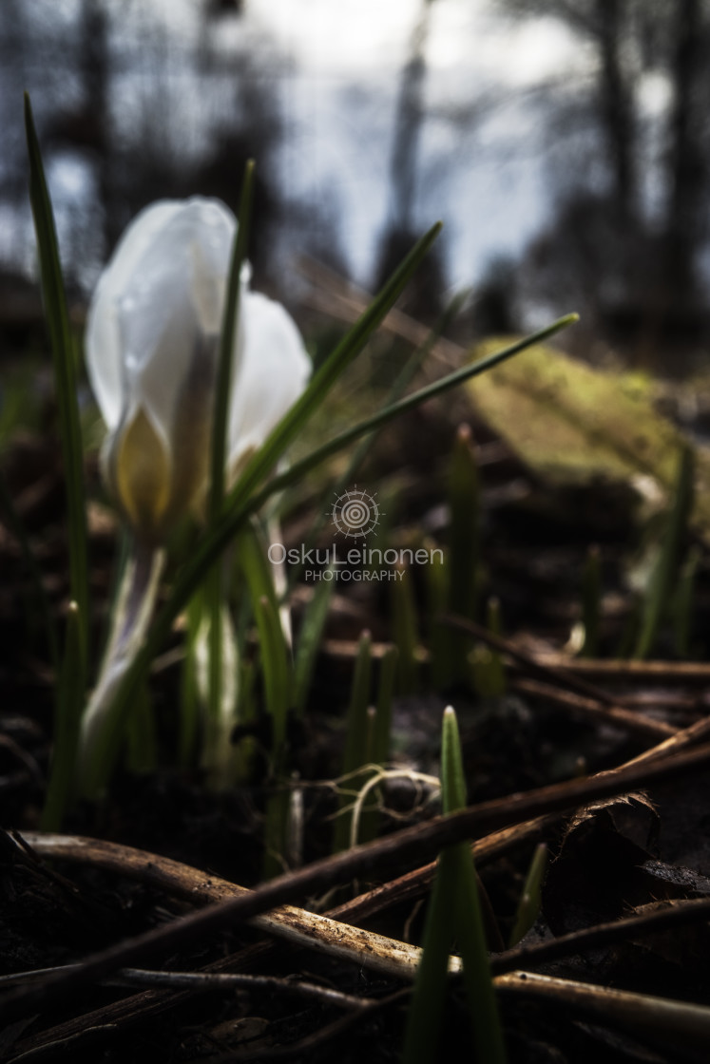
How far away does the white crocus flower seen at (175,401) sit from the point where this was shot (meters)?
0.146
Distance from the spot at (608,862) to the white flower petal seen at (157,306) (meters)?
0.101
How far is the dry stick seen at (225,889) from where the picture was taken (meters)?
0.113
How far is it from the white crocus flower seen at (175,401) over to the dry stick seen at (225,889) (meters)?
0.073
